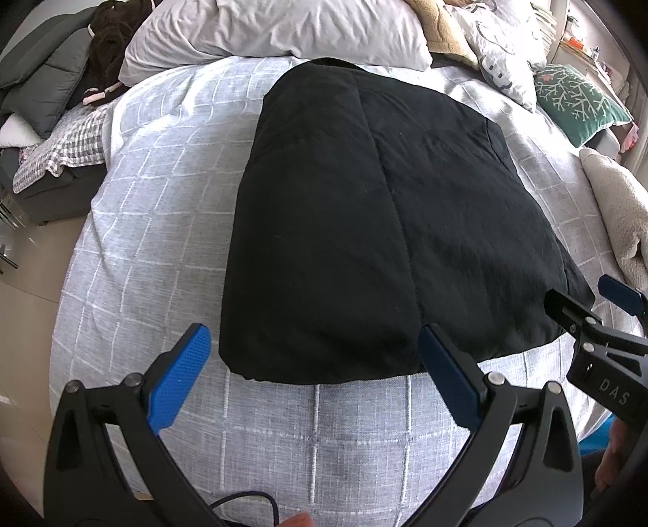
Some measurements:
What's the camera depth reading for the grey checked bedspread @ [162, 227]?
9 inches
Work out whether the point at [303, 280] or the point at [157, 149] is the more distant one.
the point at [157, 149]
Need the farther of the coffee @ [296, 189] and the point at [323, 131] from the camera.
not in frame
